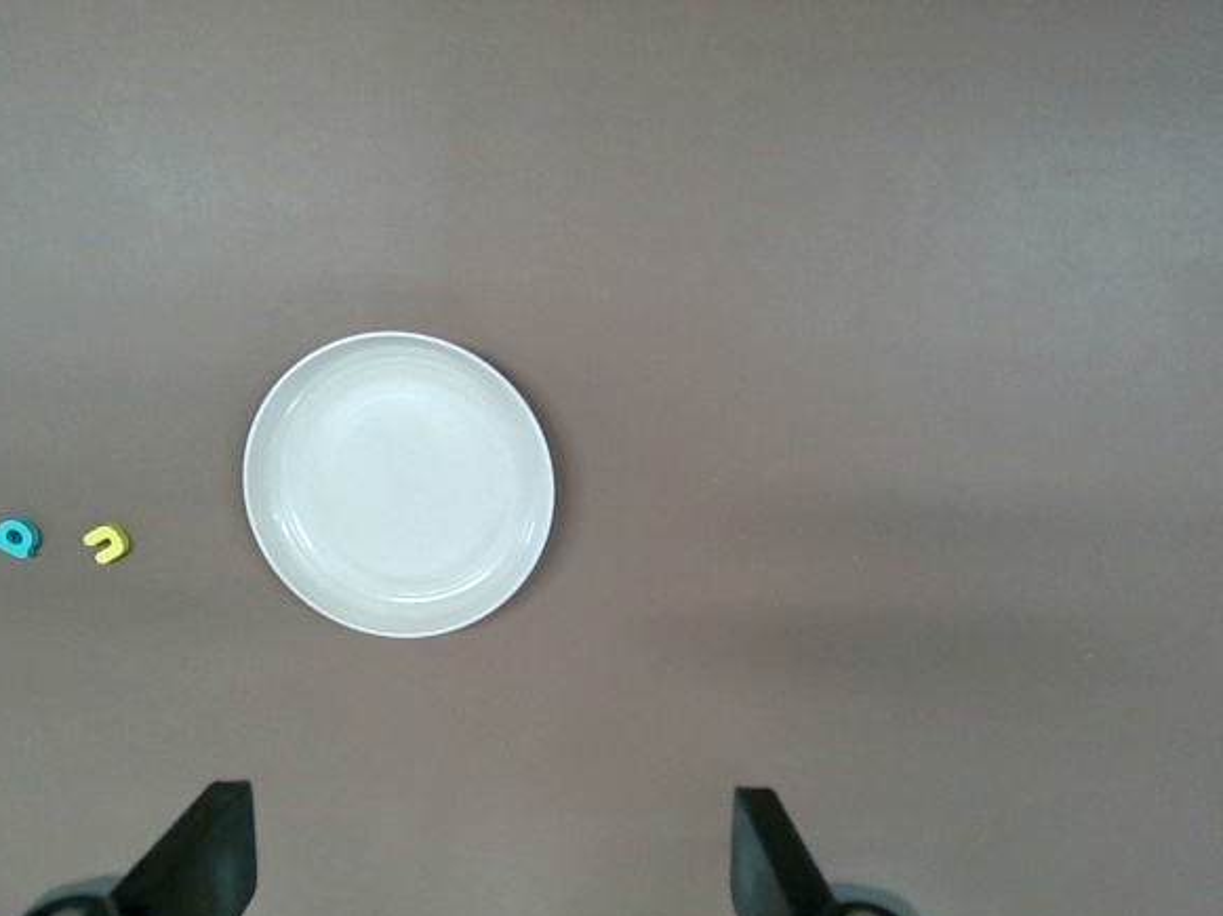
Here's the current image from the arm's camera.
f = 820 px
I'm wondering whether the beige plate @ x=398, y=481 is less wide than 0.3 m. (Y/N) Y
